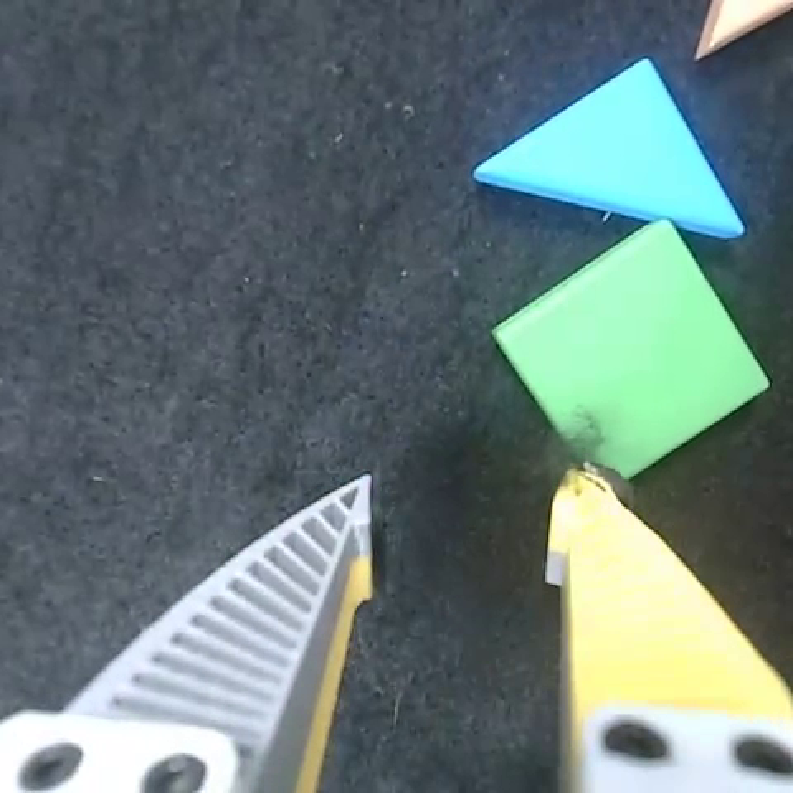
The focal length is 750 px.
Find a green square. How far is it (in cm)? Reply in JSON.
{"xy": [628, 354], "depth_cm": 13.0}
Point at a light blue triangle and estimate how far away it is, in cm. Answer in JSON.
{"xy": [622, 152], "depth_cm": 12.8}
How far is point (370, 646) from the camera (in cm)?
14.2
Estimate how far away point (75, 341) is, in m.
0.136
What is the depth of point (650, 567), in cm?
10.2
